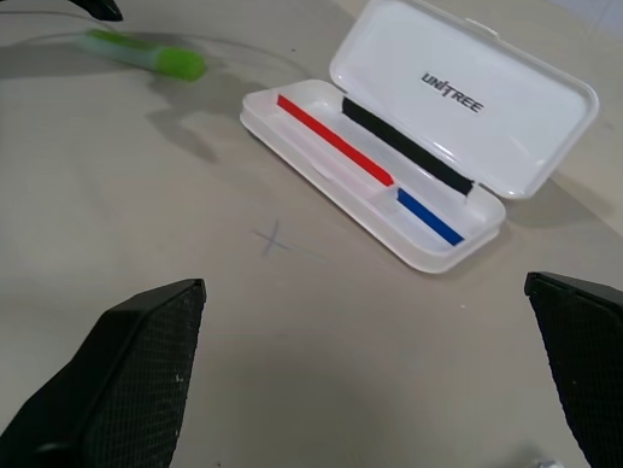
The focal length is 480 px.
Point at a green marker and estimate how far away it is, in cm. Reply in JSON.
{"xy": [174, 62], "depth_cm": 40.7}
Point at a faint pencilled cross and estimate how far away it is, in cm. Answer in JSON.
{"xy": [272, 240], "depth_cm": 28.8}
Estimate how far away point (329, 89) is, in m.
0.415
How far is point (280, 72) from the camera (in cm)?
44.3
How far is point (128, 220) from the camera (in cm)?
28.4
